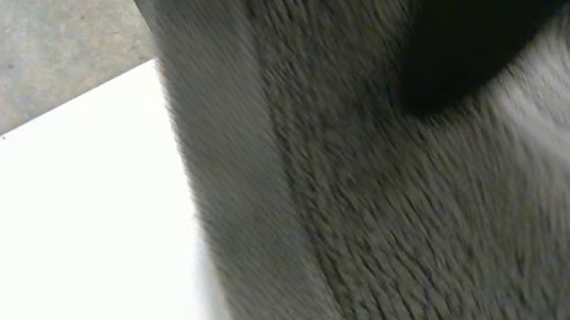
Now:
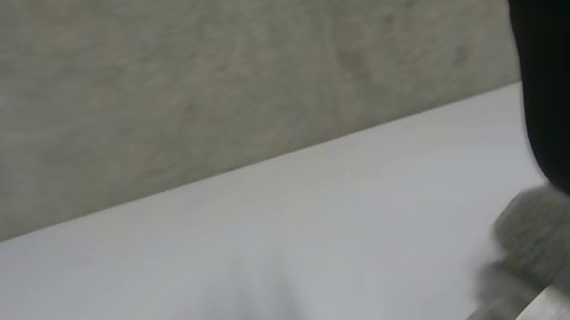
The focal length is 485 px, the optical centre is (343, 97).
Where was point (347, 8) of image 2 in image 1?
out of view
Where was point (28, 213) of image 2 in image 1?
[45, 86]
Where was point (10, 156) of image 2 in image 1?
out of view
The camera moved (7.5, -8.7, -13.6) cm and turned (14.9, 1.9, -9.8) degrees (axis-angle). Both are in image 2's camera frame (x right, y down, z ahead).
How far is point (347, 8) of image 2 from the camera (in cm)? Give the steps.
In image 1: out of view, so can't triangulate
Depth by eye ≈ 69.9 cm
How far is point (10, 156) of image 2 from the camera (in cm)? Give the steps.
In image 1: out of view, so can't triangulate
Depth by eye ≈ 59.5 cm
